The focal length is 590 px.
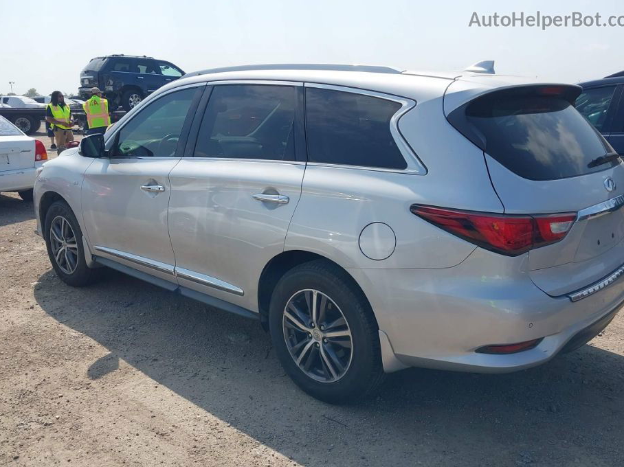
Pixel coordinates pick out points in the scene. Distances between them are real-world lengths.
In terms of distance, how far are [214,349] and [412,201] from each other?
2062 millimetres

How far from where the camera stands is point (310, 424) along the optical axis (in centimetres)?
328

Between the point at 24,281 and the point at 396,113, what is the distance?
423 centimetres

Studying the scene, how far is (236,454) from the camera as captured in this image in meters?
3.04

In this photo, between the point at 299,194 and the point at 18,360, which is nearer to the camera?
the point at 299,194

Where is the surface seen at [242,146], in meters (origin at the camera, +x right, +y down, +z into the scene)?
(-0.45, -0.56, 3.81)

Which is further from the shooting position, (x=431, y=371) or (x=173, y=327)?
(x=173, y=327)

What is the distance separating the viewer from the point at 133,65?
905 inches

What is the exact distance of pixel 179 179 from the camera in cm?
402

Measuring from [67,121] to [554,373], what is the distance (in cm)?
1244

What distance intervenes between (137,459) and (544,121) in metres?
2.78

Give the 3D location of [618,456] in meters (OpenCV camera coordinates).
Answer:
(1.54, 1.12, 2.94)

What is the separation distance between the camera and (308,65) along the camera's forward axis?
12.3ft

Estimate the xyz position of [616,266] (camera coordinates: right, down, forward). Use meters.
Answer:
(1.67, 0.18, 3.24)

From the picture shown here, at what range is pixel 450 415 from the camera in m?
3.35

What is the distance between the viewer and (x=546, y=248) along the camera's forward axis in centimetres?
276

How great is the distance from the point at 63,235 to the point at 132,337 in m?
1.45

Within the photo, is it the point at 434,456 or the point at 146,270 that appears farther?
the point at 146,270

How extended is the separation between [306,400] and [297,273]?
0.79m

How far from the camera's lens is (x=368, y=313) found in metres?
3.11

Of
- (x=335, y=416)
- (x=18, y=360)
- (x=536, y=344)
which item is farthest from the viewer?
(x=18, y=360)

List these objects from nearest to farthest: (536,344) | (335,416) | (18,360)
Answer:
(536,344), (335,416), (18,360)

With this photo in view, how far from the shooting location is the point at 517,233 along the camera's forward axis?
2677 millimetres
